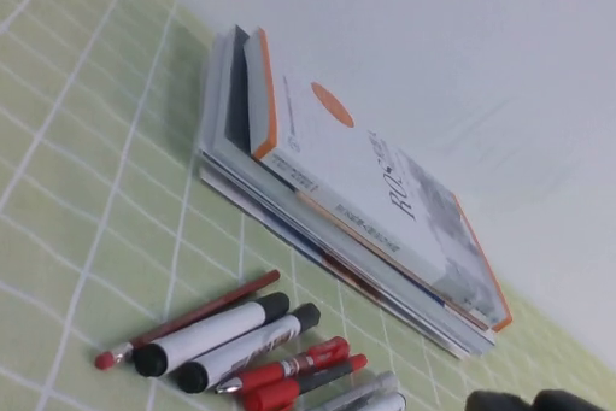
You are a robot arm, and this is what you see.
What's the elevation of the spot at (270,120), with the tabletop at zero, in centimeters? Around 5.7 cm.
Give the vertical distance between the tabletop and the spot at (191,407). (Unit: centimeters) Around 0.0 cm.
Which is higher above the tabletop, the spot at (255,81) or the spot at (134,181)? The spot at (255,81).
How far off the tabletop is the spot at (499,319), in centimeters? Around 5.0 cm.
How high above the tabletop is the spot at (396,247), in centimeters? Around 4.9 cm.
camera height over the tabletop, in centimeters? Around 21.1 cm.
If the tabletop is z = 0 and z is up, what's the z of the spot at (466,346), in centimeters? Around 1.5 cm.
